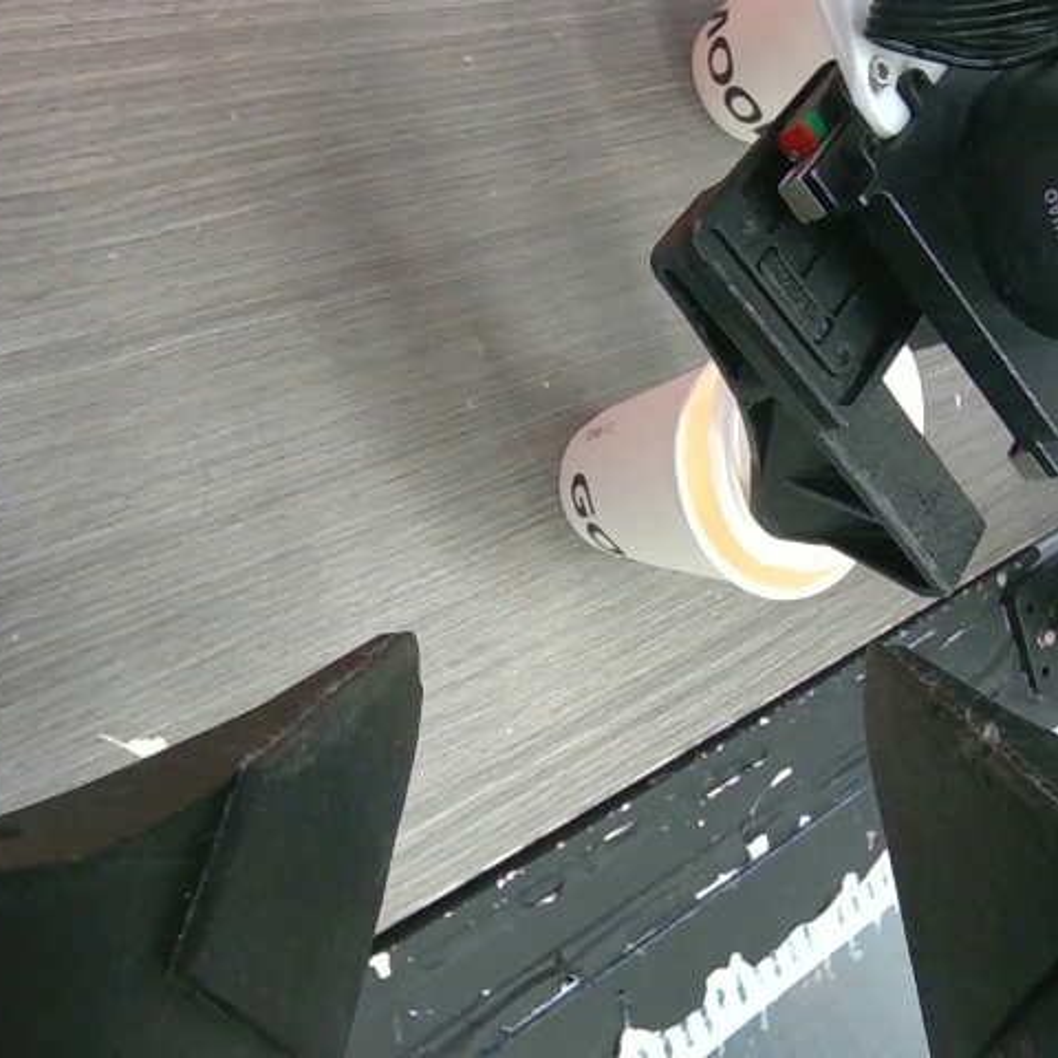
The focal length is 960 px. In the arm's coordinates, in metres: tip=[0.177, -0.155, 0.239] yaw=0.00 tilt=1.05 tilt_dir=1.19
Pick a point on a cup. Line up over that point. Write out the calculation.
Cup: pixel (657, 461)
Spot straight below the gripper: (303, 617)
Error right in the image ≈ 0.086 m
Error up in the image ≈ 0.050 m
Image right, in the arm's axes = (cos(yaw), sin(yaw)) = (cos(0.00), sin(0.00)) = (1.000, 0.000)
Image up, in the arm's axes = (-sin(yaw), cos(yaw)) = (0.000, 1.000)
Move = error right * image right + error up * image up = 0.086 * (1.000, 0.000) + 0.050 * (0.000, 1.000) = (0.086, 0.050) m
New position = tip + move = (0.177, -0.155) + (0.086, 0.050) = (0.263, -0.105) m
Distance to move = sqrt(0.086^2 + 0.050^2) = 0.099 m
Lined up before the move (within 0.02 m)? 0.099 >= 0.02, so no
